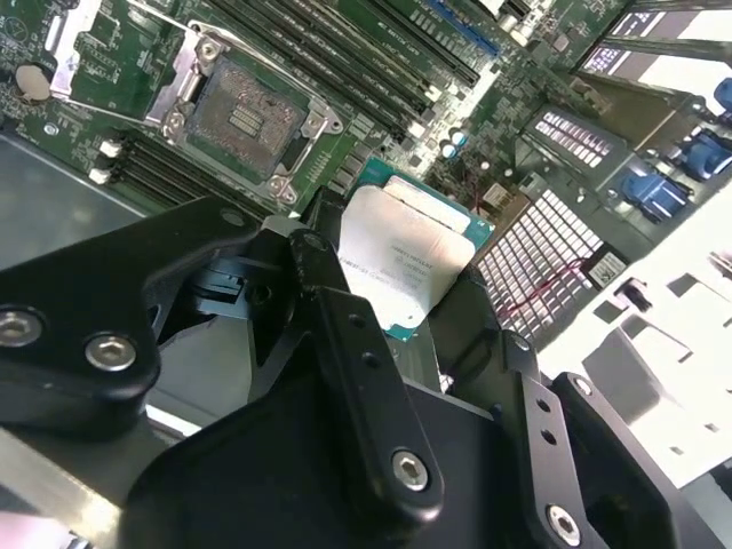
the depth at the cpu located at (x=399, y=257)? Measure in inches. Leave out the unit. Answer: 5.8
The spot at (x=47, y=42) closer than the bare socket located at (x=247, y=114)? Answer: yes
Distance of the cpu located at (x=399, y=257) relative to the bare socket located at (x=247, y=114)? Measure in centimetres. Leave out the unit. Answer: 17.7
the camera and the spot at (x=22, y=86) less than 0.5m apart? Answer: yes
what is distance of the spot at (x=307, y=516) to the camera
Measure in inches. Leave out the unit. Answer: 2.4
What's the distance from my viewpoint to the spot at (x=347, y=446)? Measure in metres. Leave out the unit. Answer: 0.067
